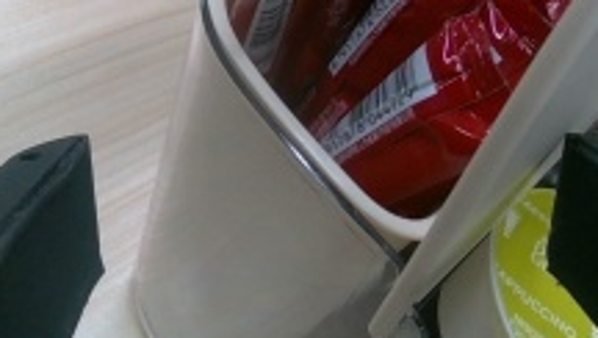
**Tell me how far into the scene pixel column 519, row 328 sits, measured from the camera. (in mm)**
roughly 123 millimeters

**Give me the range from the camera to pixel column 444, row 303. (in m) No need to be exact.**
roughly 0.14 meters

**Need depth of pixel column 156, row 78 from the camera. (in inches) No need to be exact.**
roughly 11 inches

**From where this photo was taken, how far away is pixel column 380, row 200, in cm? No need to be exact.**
roughly 12 centimeters

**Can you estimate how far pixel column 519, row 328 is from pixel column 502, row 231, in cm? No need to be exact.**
roughly 2 centimeters

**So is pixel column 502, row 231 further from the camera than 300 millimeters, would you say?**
no

